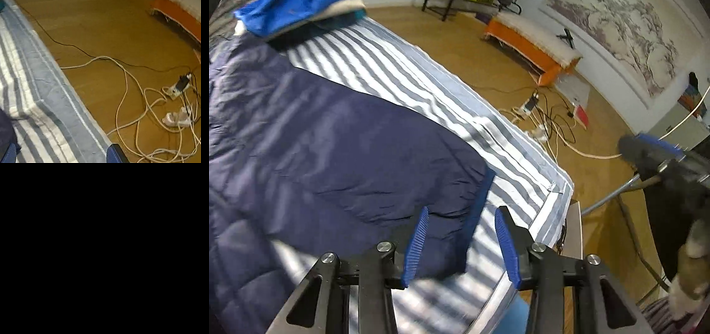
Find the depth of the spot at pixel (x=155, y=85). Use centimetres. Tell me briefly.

The spot at pixel (x=155, y=85) sits about 88.6 cm away.

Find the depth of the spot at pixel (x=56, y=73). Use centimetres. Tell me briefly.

The spot at pixel (x=56, y=73) sits about 36.3 cm away.

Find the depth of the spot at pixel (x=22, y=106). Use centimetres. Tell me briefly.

The spot at pixel (x=22, y=106) sits about 26.9 cm away.

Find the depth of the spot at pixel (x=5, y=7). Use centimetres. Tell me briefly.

The spot at pixel (x=5, y=7) sits about 52.8 cm away.

